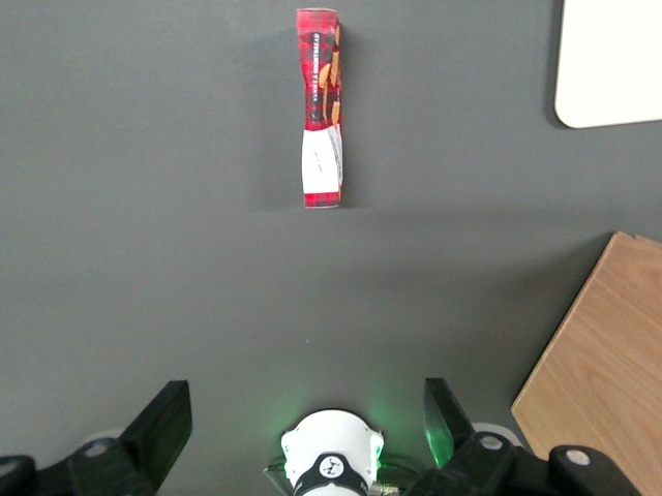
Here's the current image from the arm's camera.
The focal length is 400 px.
Input: How far is the box at column 320, row 107 away from the tray at column 610, row 62? Spell it out.
Output: three hundred sixty-nine millimetres
Input: Estimate how far from the lens the tray at column 610, row 62 is. Spell it out.
Output: four hundred ninety-five millimetres
Input: More than 600 millimetres between the camera and the box at column 320, row 107? (Y/N)
Output: N
Input: What is the direct line distance between the spot at pixel column 636, row 66 and the spot at pixel column 578, row 148? Spell it out.
Output: one hundred nine millimetres
